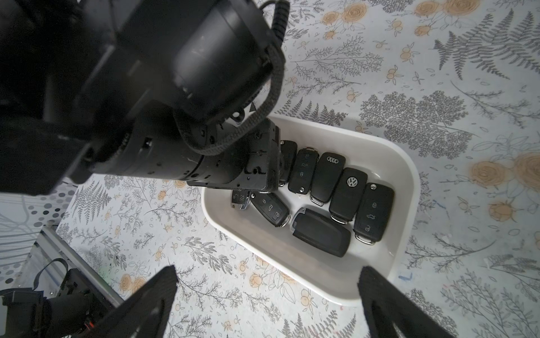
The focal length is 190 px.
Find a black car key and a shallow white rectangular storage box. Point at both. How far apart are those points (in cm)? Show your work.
Black car key: pixel (377, 198), depth ≈ 23.1 cm
Shallow white rectangular storage box: pixel (329, 273), depth ≈ 23.0 cm
Difference across the image ≈ 10.4 cm
Depth difference = 23.1 - 23.0 = 0.1 cm
Distance = √(difference across the image² + depth difference²) = √(10.4² + 0.1²) = 10.4 cm
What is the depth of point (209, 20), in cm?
7.9
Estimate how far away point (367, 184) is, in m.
0.242
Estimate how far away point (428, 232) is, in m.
0.219
